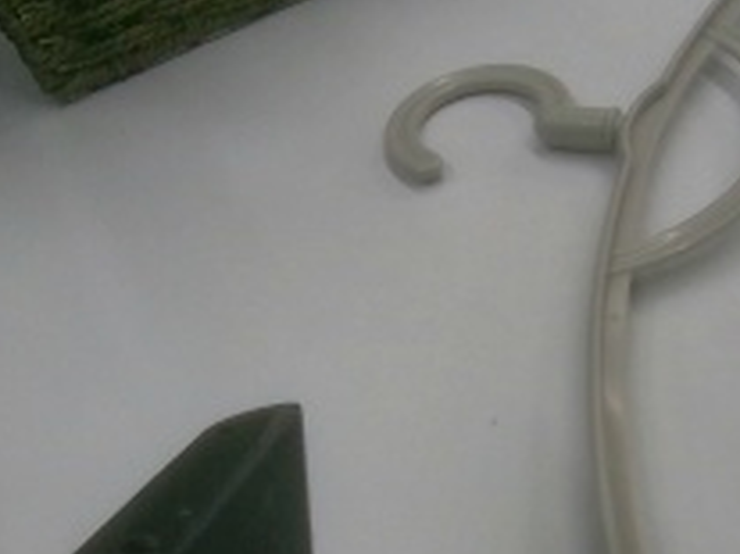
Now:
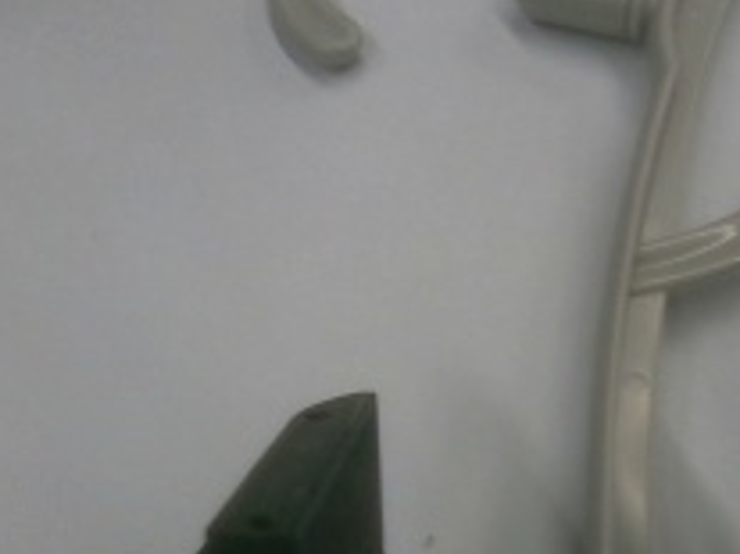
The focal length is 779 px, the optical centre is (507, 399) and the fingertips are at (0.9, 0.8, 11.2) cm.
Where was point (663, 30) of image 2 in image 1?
[623, 140]
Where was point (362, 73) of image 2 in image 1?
[441, 184]
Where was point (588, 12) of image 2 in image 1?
[580, 137]
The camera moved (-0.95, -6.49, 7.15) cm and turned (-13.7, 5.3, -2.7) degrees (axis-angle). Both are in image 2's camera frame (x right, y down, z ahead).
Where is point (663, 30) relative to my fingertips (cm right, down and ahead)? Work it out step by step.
Match in image 1: (623, 140)
Lens distortion: small
With the camera's turn undone = (623, 140) rotated by (13.7, -5.3, 2.7) degrees = (577, -80)
Shift in y = -80 − 30 = -110 px
Pixels from centre = -80 − 399 = -479 px
Depth = (focal length × move down − pixels from centre × move ahead) ÷ shift = (779 × (-6.49) − (-479) × 7.15) ÷ (-110) = (-5055.71 − (-3424.85)) ÷ (-110) = -1630.86 ÷ (-110) = 14.8 cm
Right of the camera = (x − centre x) × depth ÷ focal length = (663 − 507) × 14.8 ÷ 779 = 3.0 cm
Down from the camera = (y − centre y) × depth ÷ focal length = (30 − 399) × 14.8 ÷ 779 = -7.0 cm
From the fingertips = (right, down, depth) − fingertips = (3.0, -7.0, 14.8) − (0.9, 0.8, 11.2) = (2.1, -7.8, 3.6) cm
Would closing now pinch that exact spot? no
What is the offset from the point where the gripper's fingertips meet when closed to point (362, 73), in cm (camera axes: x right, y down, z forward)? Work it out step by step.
Match in image 1: (441, 184)
Lens distortion: small
With the camera's turn undone = (441, 184) rotated by (13.7, -5.3, 2.7) degrees = (373, -45)
Shift in y = -45 − 73 = -118 px
Pixels from centre = -45 − 399 = -444 px
Depth = (focal length × move down − pixels from centre × move ahead) ÷ shift = (779 × (-6.49) − (-444) × 7.15) ÷ (-118) = (-5055.71 − (-3174.6)) ÷ (-118) = -1881.11 ÷ (-118) = 15.9 cm
Right of the camera = (x − centre x) × depth ÷ focal length = (362 − 507) × 15.9 ÷ 779 = -3.0 cm
Down from the camera = (y − centre y) × depth ÷ focal length = (73 − 399) × 15.9 ÷ 779 = -6.7 cm
From the fingertips = (right, down, depth) − fingertips = (-3.0, -6.7, 15.9) − (0.9, 0.8, 11.2) = (-3.9, -7.5, 4.7) cm
Would closing now pinch that exact spot? no
